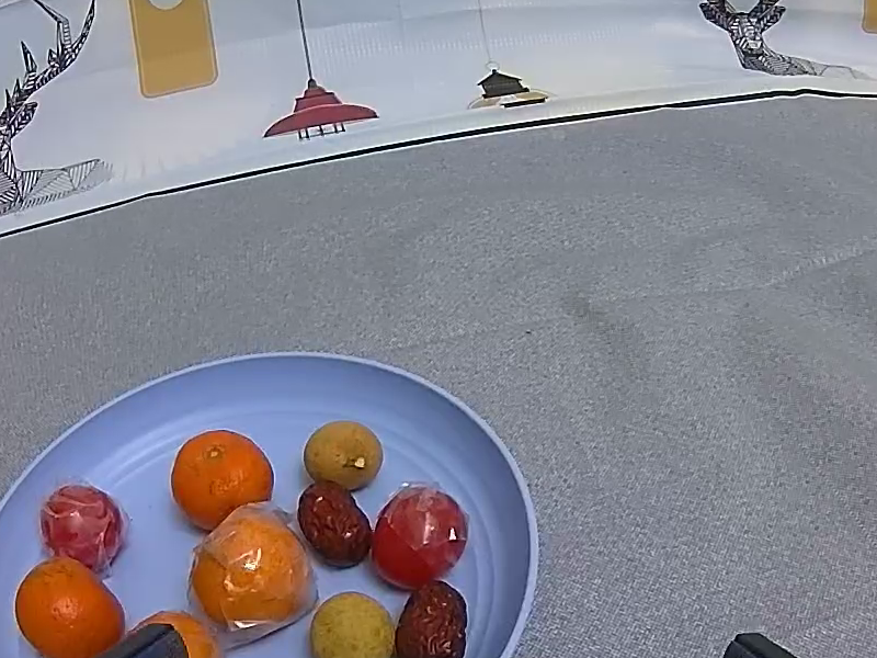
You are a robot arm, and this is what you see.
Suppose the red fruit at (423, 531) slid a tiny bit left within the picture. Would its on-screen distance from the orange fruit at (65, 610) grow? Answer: no
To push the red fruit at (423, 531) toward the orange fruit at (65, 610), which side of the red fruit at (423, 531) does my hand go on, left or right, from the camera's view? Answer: right
